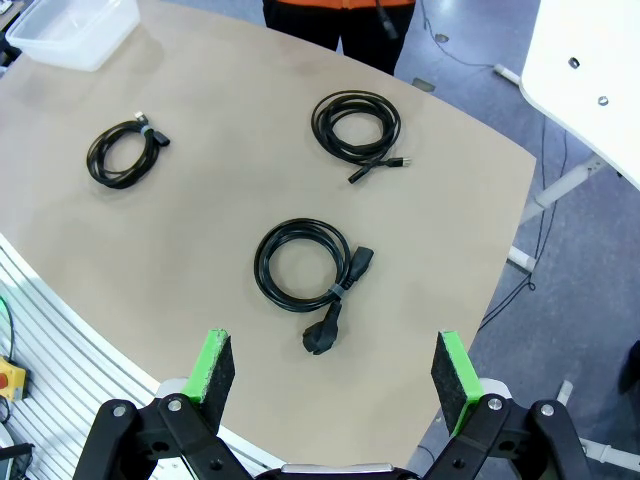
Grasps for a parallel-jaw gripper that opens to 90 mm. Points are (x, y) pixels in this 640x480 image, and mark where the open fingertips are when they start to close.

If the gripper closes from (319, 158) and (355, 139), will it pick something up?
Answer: Yes

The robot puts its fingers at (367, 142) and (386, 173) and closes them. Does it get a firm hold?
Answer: Yes

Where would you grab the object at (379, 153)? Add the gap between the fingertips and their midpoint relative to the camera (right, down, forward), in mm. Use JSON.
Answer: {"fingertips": [[368, 134], [386, 180]], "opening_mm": 80, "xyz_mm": [82, -134, 523]}

